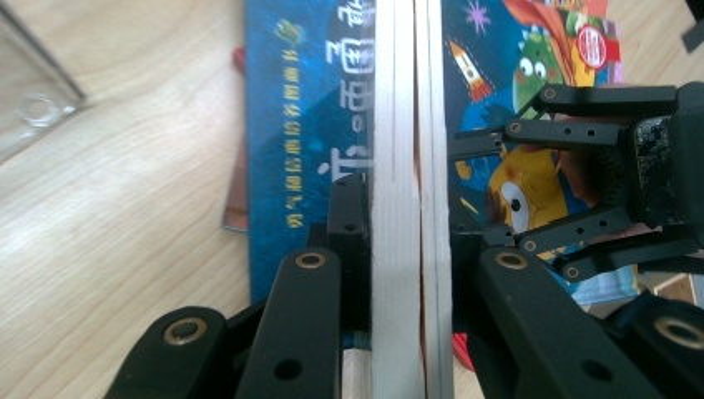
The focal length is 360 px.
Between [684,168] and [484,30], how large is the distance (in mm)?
139

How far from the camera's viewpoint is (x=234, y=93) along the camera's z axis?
202 millimetres

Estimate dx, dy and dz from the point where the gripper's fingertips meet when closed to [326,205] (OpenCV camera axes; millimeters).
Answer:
(-23, 1, 75)

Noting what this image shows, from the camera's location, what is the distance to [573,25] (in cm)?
27.1

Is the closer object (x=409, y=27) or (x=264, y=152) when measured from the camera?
(x=409, y=27)

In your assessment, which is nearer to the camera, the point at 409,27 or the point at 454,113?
the point at 409,27

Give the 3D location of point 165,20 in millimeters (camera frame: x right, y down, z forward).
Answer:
(-100, -95, 191)

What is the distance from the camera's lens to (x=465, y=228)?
0.082m

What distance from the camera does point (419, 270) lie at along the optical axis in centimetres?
7.4

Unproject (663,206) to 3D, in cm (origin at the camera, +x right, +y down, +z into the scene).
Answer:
(13.9, 0.3, 15.9)

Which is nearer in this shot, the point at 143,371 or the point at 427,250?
the point at 143,371

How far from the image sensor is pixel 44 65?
0.170 m

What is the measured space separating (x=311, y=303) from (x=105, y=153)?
167mm

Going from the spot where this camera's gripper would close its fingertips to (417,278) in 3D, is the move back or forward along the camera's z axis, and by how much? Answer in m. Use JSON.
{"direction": "back", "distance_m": 0.039}

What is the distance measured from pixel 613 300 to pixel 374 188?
28.1 cm

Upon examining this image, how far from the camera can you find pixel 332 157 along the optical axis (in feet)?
0.624

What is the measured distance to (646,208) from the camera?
161 mm

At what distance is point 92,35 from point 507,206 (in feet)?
0.824

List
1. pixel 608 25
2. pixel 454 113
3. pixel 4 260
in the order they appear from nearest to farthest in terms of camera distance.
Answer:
pixel 4 260 < pixel 454 113 < pixel 608 25

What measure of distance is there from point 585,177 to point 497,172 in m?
0.076

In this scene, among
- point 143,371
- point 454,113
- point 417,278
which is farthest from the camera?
point 454,113

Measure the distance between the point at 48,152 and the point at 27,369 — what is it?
0.099 meters

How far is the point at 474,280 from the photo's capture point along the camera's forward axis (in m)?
0.080

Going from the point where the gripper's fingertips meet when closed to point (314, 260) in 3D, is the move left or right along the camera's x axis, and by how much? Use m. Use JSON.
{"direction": "left", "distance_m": 0.018}

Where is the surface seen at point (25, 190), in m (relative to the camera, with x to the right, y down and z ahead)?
(-0.150, -0.004, 0.164)

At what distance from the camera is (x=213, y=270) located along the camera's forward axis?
192mm

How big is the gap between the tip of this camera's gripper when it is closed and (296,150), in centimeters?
8.6
